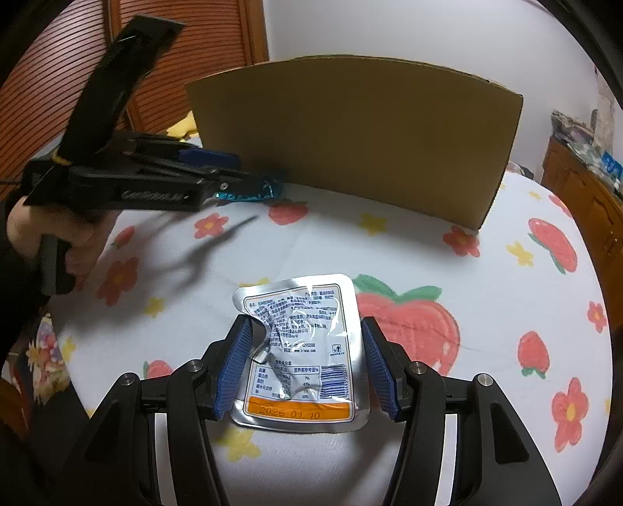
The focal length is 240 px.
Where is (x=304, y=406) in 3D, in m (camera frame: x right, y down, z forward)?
(0.000, 0.068, 0.095)

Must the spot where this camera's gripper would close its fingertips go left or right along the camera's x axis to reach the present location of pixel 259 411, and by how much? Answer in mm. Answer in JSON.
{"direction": "left", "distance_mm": 23}

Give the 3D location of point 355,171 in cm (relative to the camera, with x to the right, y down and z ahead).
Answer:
(4.2, -7.2, 18.9)

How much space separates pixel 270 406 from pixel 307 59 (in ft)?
0.697

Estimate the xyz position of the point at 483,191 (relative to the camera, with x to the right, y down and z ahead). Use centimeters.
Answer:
(13.5, -5.0, 13.9)

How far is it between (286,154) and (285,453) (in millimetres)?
223

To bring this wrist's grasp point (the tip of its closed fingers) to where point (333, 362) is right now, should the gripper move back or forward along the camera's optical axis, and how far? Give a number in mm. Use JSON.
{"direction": "back", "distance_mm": 25}

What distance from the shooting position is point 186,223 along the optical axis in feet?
0.683

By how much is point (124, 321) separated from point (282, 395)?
0.133 metres

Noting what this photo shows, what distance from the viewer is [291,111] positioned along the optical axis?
169 mm

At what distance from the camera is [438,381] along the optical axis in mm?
65

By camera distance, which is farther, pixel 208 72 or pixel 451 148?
pixel 208 72

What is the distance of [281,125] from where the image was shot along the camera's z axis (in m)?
0.184

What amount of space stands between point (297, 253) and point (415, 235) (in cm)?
9.2

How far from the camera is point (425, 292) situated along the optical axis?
0.137 meters

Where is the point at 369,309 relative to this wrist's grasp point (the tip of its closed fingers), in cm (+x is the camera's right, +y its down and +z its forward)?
(3.7, -0.6, 0.5)

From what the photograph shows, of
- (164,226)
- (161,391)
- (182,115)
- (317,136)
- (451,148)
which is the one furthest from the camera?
(182,115)

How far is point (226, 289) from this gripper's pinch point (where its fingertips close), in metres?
0.061

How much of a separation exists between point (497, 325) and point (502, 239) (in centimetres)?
9.1

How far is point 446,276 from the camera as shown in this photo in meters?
0.143

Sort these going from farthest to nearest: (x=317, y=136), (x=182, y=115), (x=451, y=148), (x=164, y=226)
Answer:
(x=182, y=115)
(x=164, y=226)
(x=317, y=136)
(x=451, y=148)

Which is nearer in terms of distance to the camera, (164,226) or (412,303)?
(412,303)

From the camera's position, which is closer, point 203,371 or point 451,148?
point 203,371

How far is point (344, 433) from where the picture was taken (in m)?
0.090

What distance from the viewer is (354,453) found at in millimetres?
83

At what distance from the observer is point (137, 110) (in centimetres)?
56.7

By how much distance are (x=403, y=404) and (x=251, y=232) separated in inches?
6.38
